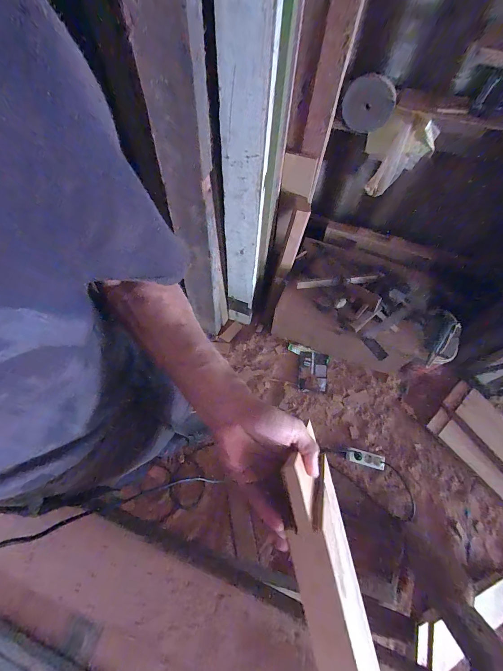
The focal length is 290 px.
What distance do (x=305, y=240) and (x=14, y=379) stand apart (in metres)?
1.322

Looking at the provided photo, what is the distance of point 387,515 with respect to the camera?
3.740 feet

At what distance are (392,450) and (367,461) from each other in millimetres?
129

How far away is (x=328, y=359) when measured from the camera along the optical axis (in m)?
1.355

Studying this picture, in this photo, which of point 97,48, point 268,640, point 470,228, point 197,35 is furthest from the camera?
point 470,228

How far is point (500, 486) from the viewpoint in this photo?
3.832 feet

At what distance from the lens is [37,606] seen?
88.0 centimetres

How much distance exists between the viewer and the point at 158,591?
1.599 ft

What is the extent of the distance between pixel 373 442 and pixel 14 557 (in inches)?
47.97

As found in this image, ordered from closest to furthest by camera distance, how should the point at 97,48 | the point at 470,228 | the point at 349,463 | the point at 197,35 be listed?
the point at 197,35 < the point at 97,48 < the point at 470,228 < the point at 349,463

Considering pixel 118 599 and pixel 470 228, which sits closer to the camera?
pixel 118 599

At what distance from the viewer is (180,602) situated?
0.481m

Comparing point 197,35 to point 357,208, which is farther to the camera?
point 357,208

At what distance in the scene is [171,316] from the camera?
33.3 cm

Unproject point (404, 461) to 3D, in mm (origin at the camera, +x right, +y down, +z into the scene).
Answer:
(643, 530, 1214)

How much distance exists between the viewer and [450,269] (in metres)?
1.183

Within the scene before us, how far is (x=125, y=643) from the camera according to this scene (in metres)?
0.865

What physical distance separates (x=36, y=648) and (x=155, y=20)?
1.578 meters

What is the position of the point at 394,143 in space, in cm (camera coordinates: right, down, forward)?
(44.6, -59.9, 90.0)

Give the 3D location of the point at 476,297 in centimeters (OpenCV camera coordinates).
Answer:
(89.3, -15.2, 114.4)

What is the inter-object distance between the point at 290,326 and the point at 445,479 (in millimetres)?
889

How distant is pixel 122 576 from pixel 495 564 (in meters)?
1.244

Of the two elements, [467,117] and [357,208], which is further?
[357,208]
